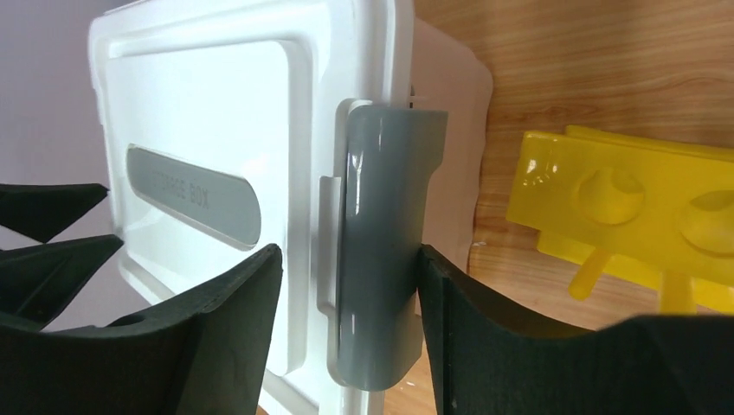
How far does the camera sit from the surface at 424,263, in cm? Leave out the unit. 12.7
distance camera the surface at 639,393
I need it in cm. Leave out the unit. 3.4
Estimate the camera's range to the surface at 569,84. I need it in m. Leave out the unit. 0.215
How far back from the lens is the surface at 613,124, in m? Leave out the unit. 0.204
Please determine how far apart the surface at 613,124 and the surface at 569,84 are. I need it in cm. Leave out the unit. 3.3
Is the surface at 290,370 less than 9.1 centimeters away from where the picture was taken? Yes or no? no
